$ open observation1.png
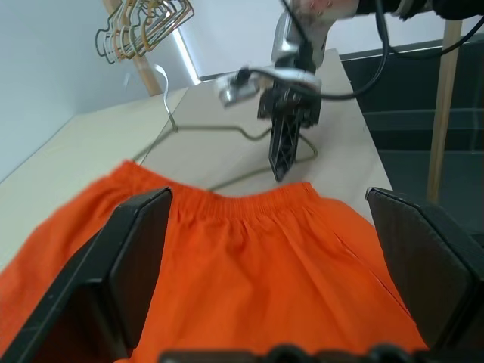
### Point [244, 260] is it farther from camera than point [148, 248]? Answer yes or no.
yes

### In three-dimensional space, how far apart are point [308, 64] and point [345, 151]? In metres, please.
0.121 m

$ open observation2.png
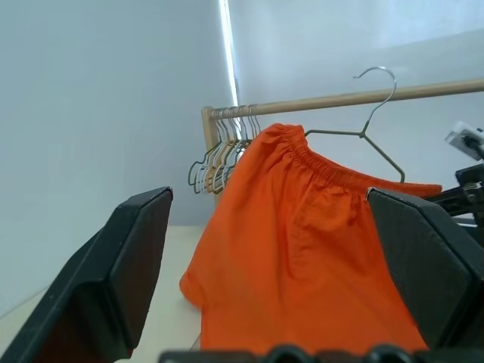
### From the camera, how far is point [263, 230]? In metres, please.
0.366 m

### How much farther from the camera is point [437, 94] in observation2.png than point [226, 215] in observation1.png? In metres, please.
0.267 m

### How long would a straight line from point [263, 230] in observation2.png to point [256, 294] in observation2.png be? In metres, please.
0.075 m

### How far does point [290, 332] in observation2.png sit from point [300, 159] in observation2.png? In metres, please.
0.207 m

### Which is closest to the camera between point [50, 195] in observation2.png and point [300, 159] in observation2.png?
point [300, 159] in observation2.png

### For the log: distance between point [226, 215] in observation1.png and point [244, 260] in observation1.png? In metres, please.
0.067 m

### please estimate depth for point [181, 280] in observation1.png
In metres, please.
0.288 m

